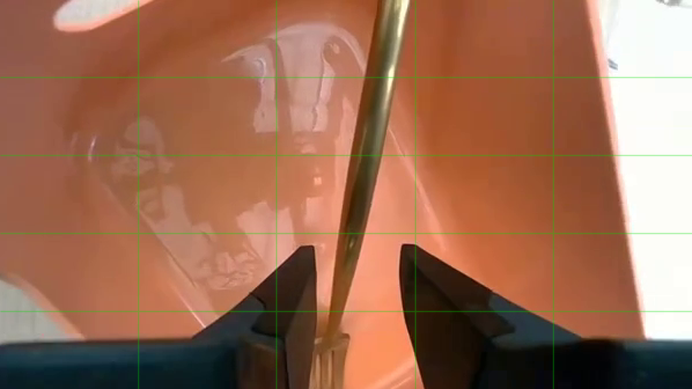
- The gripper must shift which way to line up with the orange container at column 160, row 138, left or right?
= left
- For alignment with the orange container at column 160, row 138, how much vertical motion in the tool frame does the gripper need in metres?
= up 0.030
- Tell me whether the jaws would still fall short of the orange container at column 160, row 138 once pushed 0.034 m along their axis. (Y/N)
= Y
